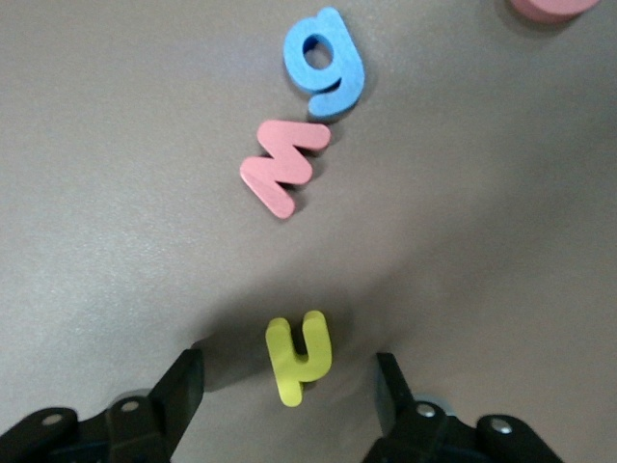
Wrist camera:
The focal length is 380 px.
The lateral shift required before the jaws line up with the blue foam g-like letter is two centimetres right.
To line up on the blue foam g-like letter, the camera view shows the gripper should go up.
